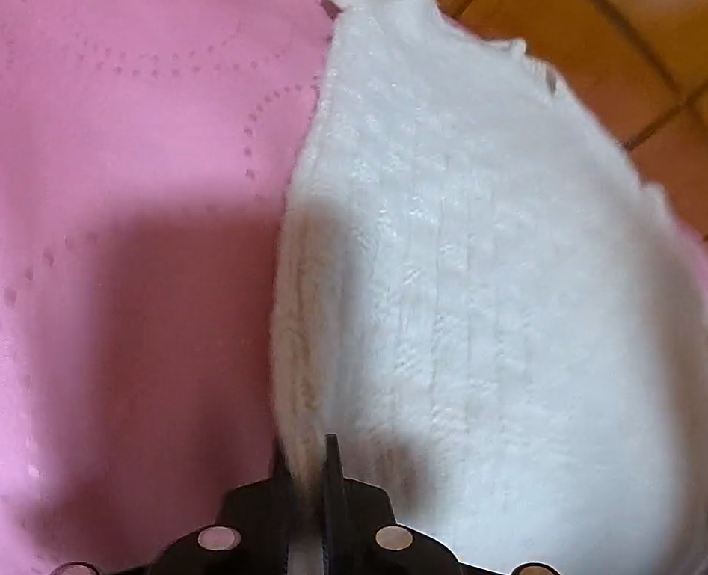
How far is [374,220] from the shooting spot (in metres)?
0.170

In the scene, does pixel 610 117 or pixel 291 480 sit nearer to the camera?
pixel 291 480

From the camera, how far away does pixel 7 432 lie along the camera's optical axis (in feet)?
0.299

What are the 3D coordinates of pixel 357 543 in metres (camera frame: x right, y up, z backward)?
(0.002, -0.046, -0.074)

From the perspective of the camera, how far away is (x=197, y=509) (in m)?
0.101

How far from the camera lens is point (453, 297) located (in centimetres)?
17.8

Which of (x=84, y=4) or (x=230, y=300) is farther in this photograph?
(x=84, y=4)

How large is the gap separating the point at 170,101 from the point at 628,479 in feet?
0.934

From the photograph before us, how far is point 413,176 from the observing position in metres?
0.202

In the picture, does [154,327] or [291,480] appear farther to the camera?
[154,327]

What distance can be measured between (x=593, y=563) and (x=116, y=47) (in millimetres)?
328

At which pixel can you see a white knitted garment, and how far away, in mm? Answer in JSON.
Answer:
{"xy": [466, 286], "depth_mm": 186}

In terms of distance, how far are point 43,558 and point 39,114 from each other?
15.7 centimetres

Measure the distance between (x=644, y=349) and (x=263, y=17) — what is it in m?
0.324

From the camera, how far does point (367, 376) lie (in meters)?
0.138

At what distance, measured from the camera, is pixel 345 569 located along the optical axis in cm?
6.9

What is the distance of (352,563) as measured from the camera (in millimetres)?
70

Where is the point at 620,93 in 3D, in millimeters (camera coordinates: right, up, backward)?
(406, 299, -566)
